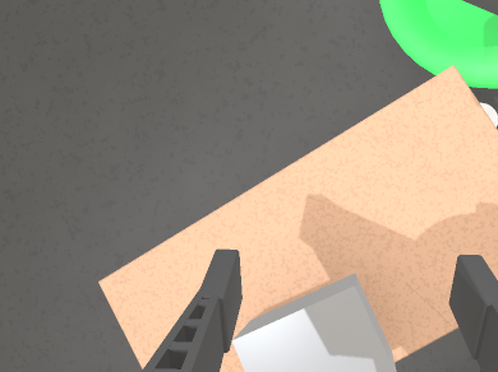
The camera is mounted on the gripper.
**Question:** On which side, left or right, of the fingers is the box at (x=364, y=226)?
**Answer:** right

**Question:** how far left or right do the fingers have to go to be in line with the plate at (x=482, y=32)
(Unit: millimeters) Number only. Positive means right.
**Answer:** 98

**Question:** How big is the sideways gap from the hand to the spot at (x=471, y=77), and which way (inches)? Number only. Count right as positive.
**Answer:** 3.4

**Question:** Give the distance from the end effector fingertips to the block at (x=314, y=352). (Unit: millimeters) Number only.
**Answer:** 51

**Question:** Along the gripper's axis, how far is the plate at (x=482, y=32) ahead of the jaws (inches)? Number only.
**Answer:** 7.0

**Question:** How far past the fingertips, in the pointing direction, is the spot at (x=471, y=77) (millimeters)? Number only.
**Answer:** 153

